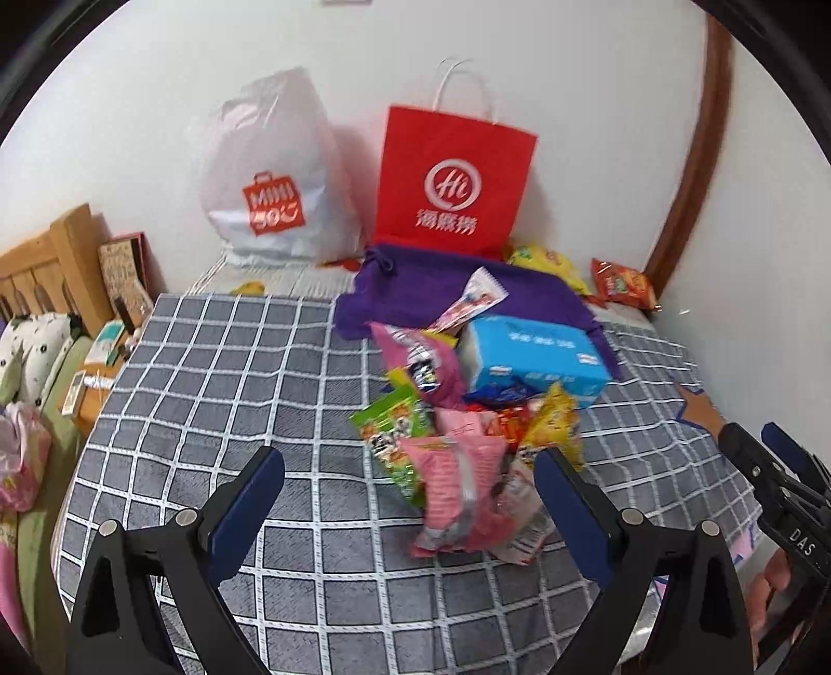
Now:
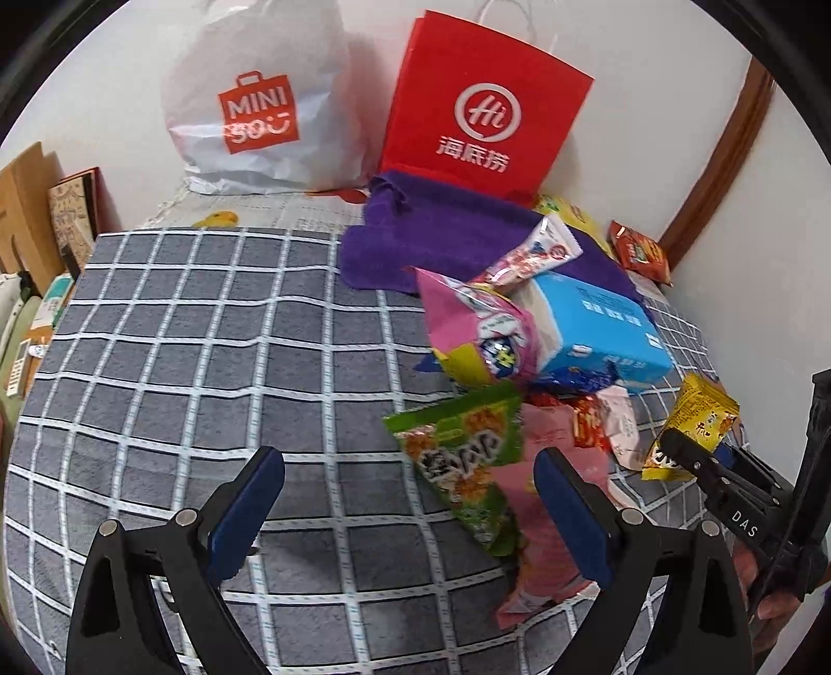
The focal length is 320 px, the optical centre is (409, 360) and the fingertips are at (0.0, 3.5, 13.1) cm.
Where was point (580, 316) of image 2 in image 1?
[503, 345]
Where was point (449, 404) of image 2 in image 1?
[382, 404]
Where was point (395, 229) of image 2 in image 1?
[373, 295]
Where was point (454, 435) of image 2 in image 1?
[386, 422]
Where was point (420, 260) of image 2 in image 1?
[389, 315]
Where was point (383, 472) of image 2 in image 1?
[349, 452]
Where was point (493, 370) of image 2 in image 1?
[420, 386]
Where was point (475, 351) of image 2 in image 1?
[404, 373]
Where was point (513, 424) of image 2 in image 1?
[416, 412]
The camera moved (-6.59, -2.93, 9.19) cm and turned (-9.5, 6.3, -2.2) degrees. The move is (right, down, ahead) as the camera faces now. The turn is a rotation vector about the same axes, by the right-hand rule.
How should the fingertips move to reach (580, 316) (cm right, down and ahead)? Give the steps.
Match in image 1: (503, 345)
Lens distortion: too large to triangulate
Depth: about 21.0 cm
Right of the camera: about 12.6 cm
Down from the camera: about -3.3 cm
Offset = (right, down, depth) - fingertips = (12.6, -3.3, 21.0) - (0.0, 3.5, 13.1) = (12.6, -6.8, 7.9) cm
Would the fingertips close on that exact spot? no
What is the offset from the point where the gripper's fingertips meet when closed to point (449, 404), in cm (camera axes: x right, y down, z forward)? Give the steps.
Match in image 1: (382, 404)
Lens distortion: small
Corrected for the turn = (382, 404) rotated by (9.5, -6.3, 2.2) degrees = (346, 349)
Disparity in x = 346 - 449 = -103 px
Pixels from centre = 346 - 409 = -63 px
Depth = (focal length * move right - pixels from centre * move ahead) / disparity = (320 * (-6.59) - (-63) * 9.19) / (-103) = (-2108.8 - (-578.97)) / (-103) = -1529.83 / (-103) = 14.9 cm
Right of the camera = (x - centre x) * depth / focal length = (449 - 409) * 14.9 / 320 = 1.9 cm
Down from the camera = (y - centre y) * depth / focal length = (404 - 360) * 14.9 / 320 = 2.0 cm
Offset = (right, down, depth) - fingertips = (1.9, 2.0, 14.9) - (0.0, 3.5, 13.1) = (1.9, -1.5, 1.8) cm
Would the fingertips close on that exact spot? no
